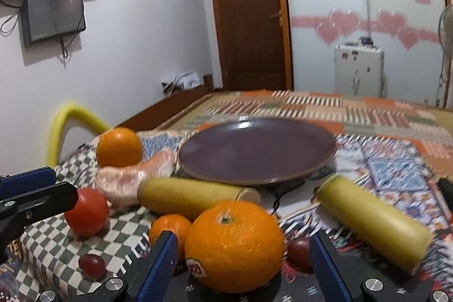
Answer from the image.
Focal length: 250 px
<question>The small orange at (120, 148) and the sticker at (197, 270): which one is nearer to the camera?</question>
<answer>the sticker</answer>
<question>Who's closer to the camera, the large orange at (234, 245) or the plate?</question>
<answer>the large orange</answer>
